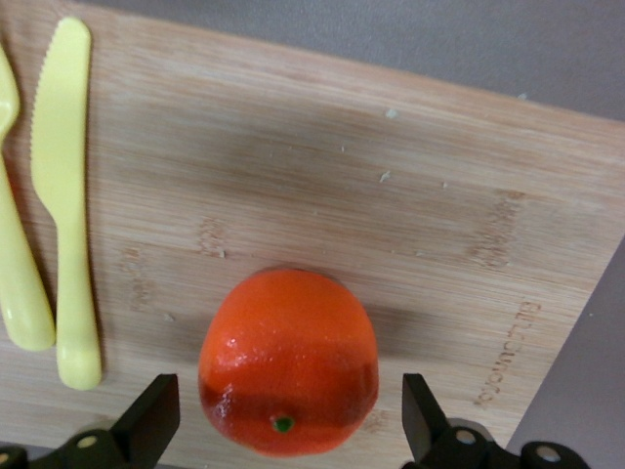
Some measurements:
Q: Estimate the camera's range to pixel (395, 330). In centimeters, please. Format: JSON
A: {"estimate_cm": 18.7}
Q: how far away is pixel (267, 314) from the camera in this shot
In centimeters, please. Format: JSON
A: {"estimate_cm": 14.1}
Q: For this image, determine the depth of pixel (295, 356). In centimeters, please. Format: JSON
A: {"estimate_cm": 13.3}
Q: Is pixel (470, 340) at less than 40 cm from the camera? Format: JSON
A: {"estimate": true}
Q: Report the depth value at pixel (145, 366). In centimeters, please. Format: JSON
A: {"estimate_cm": 19.8}
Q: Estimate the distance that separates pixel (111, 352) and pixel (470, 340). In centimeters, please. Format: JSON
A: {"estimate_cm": 18.3}
